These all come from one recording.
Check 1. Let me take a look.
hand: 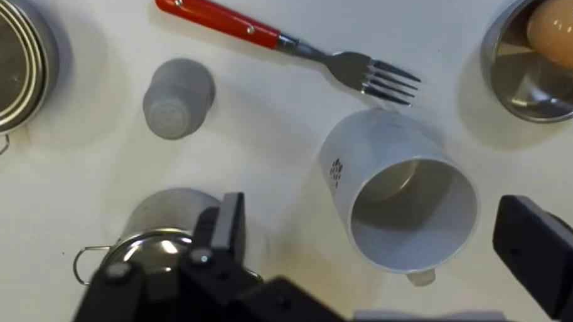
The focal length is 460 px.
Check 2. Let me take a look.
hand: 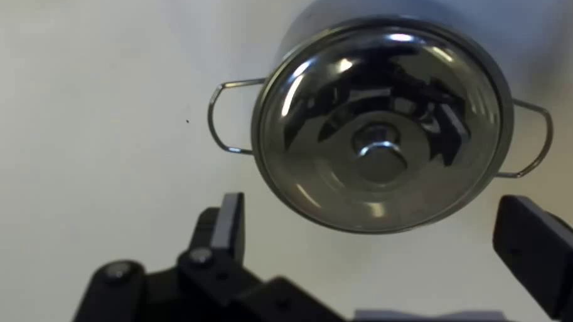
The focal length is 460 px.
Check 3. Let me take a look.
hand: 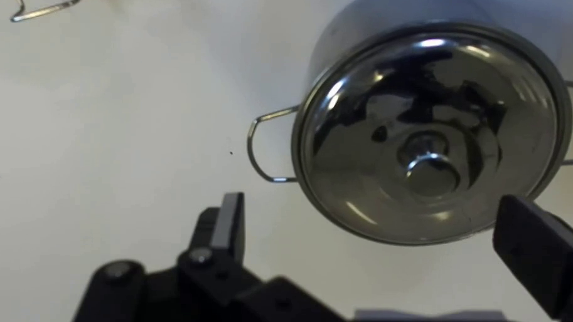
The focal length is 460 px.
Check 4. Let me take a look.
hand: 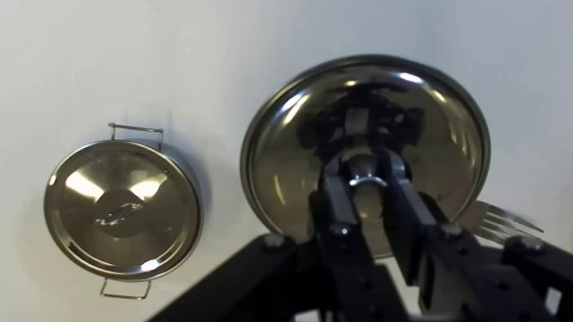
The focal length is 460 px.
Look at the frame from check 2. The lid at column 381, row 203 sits 17.7 cm from the camera.
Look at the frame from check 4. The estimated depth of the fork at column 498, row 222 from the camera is 35.1 cm.
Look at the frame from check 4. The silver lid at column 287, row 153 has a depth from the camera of 19.6 cm.
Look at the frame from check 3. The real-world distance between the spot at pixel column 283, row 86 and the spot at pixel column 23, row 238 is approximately 21.9 cm.
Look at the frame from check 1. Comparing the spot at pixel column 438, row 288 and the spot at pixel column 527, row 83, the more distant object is the spot at pixel column 438, row 288.
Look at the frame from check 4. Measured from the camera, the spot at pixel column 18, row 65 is 31.8 cm away.
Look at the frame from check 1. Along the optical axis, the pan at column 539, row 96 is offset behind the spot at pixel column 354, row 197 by 7.4 cm.
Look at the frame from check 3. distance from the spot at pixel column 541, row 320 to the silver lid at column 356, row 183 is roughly 23.4 cm
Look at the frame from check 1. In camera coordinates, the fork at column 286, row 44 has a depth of 32.0 cm.
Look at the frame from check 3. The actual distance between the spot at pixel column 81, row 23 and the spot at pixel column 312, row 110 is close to 14.1 cm.
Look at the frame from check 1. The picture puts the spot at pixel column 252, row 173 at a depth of 36.5 cm.
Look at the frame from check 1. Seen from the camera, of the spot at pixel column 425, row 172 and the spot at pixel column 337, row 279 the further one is the spot at pixel column 337, row 279.
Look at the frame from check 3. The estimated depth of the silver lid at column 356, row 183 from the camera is 16.7 cm.
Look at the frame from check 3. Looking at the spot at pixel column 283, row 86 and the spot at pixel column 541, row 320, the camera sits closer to the spot at pixel column 283, row 86.
